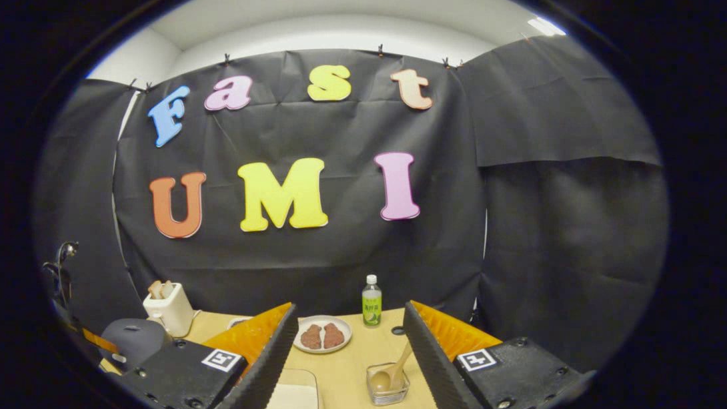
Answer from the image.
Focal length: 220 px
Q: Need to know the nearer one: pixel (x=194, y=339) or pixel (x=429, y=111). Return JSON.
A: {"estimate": "pixel (x=194, y=339)"}
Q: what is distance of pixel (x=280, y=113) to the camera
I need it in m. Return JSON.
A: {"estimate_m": 0.835}
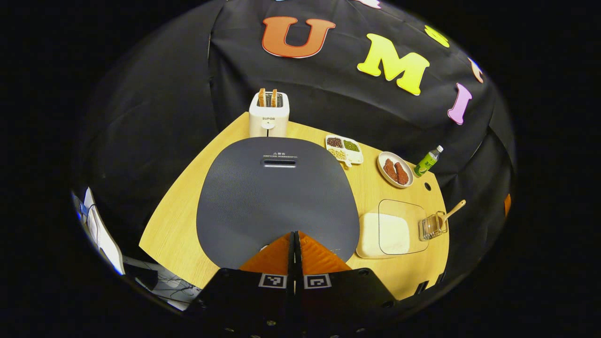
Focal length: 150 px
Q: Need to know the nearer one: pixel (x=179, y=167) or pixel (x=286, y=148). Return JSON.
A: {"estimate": "pixel (x=286, y=148)"}
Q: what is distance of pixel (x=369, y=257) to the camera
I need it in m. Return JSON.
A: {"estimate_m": 0.260}
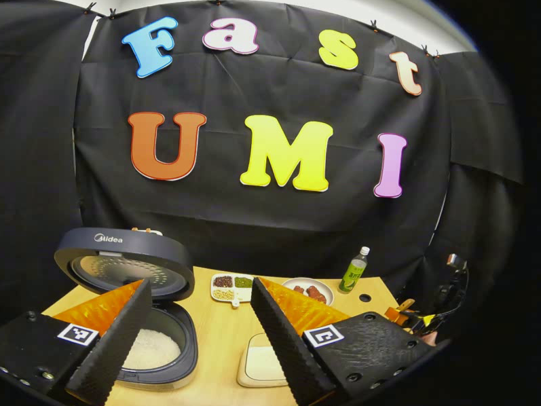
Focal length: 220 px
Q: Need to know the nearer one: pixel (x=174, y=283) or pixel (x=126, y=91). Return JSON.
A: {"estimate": "pixel (x=174, y=283)"}
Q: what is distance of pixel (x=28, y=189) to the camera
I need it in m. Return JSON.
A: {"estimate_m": 0.387}
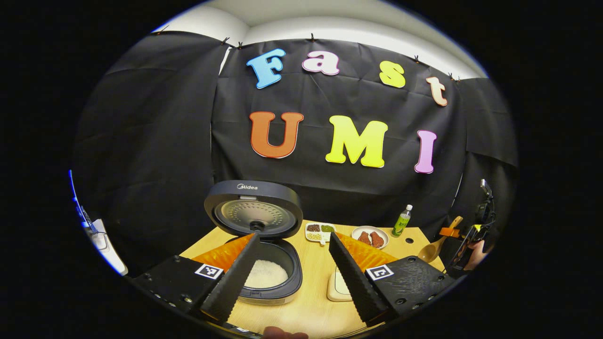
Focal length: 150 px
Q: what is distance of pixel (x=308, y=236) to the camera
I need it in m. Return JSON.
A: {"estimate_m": 0.583}
